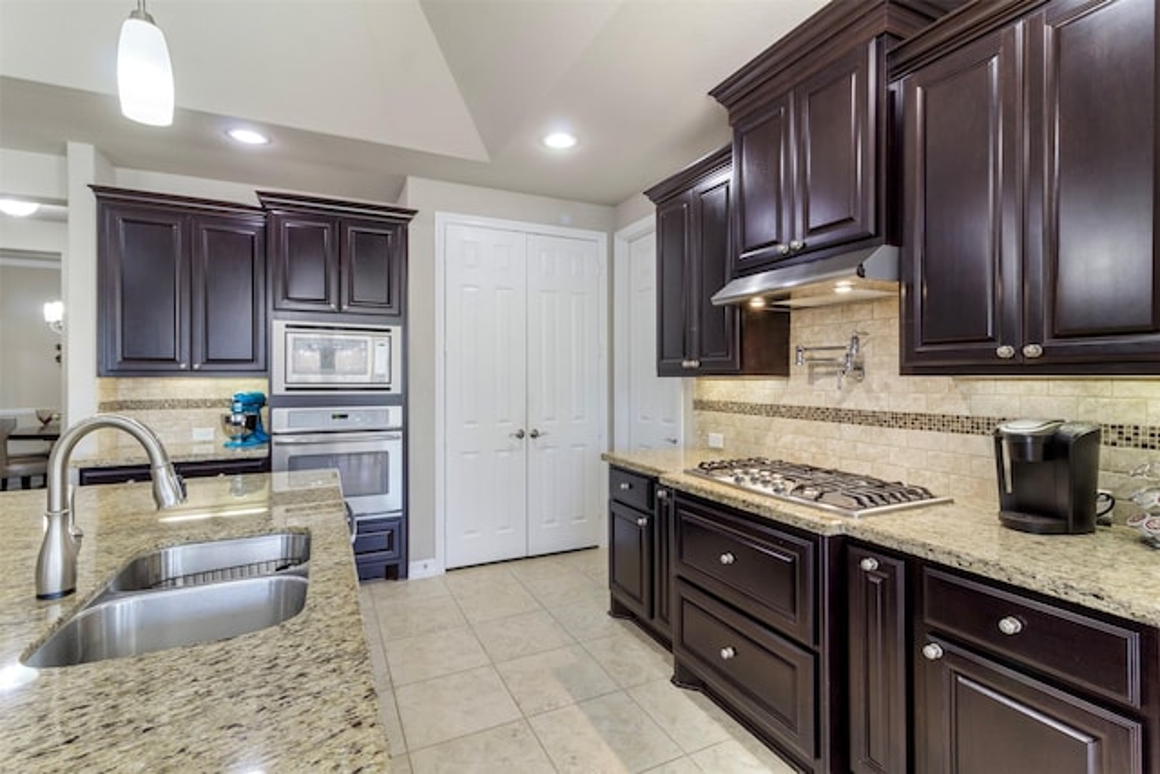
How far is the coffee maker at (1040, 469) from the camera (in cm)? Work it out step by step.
Endpoints: (1046, 419), (1046, 534)
True span ≈ 31.9 cm
Span in the image = 534 - 419 = 115 px
Focal length ≈ 550 px
Depth = focal length * true span / span in the image = 550 * 31.9 / 115 = 152.6 cm
